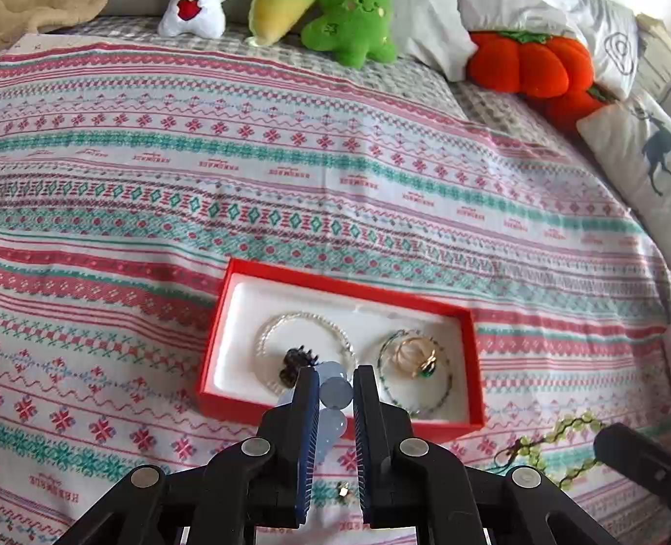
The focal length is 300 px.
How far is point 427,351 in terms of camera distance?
0.798ft

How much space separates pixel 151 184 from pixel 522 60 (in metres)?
0.757

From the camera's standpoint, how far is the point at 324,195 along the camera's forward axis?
34.1cm

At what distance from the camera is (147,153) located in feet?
1.047

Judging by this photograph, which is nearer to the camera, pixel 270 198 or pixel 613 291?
pixel 270 198

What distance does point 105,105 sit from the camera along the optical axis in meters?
0.315

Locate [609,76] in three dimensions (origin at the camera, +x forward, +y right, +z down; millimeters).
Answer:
(676, 782, -568)

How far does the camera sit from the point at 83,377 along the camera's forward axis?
183 millimetres

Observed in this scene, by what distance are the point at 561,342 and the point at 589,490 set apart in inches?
6.66

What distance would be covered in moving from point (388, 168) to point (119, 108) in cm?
31.8

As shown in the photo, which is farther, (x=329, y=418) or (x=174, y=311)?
(x=174, y=311)

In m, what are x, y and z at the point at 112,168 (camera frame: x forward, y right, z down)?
(0.287, -0.216, -0.101)

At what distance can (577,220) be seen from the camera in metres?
0.429

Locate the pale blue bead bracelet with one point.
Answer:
[335, 392]

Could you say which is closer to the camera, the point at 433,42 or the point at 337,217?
the point at 337,217

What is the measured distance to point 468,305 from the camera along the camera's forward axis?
322 mm

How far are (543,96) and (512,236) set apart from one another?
484 millimetres

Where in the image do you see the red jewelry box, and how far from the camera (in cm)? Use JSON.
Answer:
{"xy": [340, 287], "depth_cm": 24.3}

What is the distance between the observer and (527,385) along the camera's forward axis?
289 millimetres
